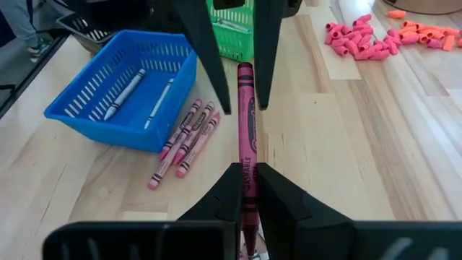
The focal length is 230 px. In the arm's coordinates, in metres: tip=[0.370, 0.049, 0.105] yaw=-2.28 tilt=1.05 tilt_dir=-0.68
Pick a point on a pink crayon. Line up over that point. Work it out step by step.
Pink crayon: at (246, 138)
Going straight down, the gripper lands at: (252, 171)
Error right in the picture: about -0.003 m
Error up in the picture: about 0.011 m
Picture right, in the arm's axes = (cos(yaw), sin(yaw)) = (cos(-2.28), sin(-2.28)) = (-0.651, -0.759)
Picture up, in the arm's axes = (-sin(yaw), cos(yaw)) = (0.759, -0.651)
Move = error right * picture right + error up * picture up = -0.003 * (-0.651, -0.759) + 0.011 * (0.759, -0.651) = (0.010, -0.005) m
Goal = tip + move = (0.370, 0.049) + (0.010, -0.005) = (0.380, 0.044) m
Length of the move = sqrt(0.010^2 + (-0.005)^2) = 0.011 m
Lined up to begin with (within 0.02 m)? 0.011 < 0.02, so yes
